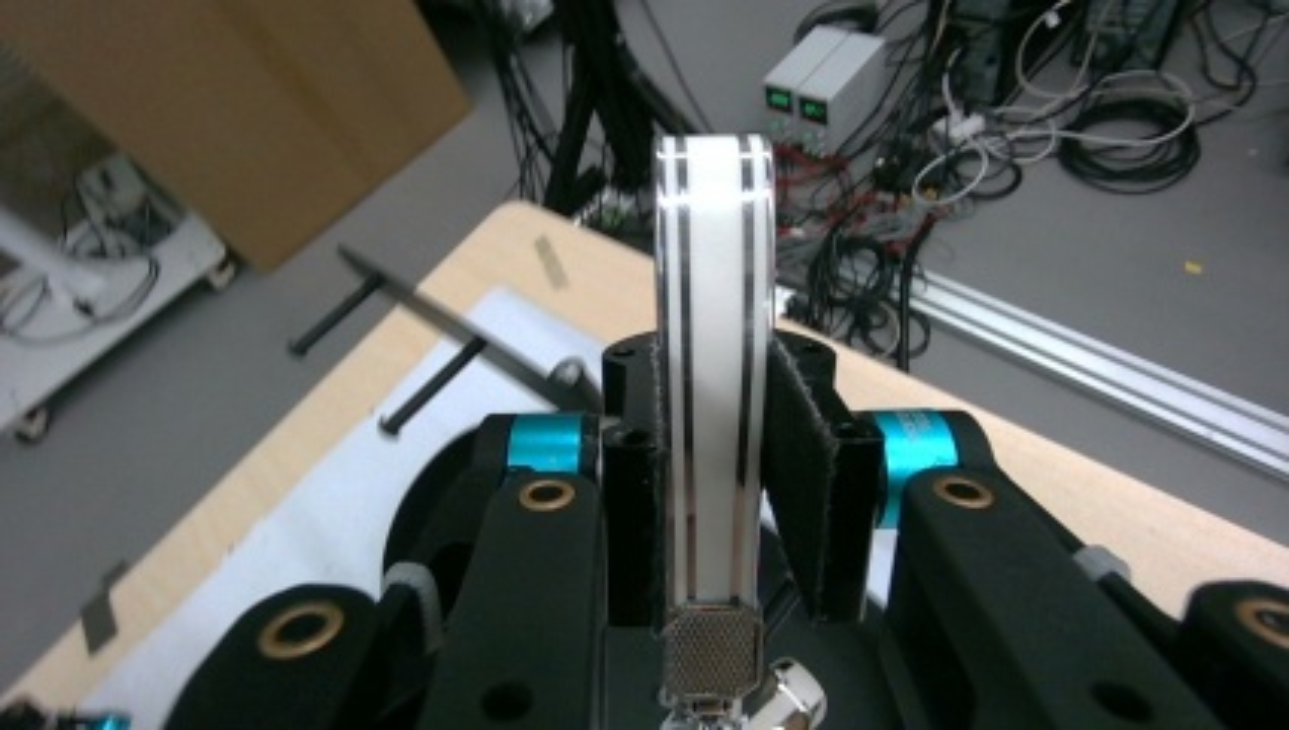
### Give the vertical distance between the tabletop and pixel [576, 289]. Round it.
0 inches

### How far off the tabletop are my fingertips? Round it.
11 inches

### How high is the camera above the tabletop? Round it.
14 inches

